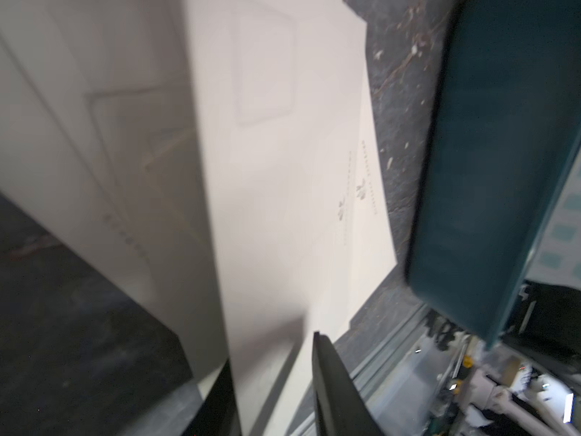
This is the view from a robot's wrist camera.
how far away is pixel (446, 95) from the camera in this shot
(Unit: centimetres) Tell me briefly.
14.8 centimeters or so.

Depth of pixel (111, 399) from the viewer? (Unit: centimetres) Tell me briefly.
I'd estimate 7.1 centimeters.

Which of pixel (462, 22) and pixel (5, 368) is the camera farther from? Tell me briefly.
pixel (462, 22)

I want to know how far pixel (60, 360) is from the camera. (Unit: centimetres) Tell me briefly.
About 5.9 centimeters.

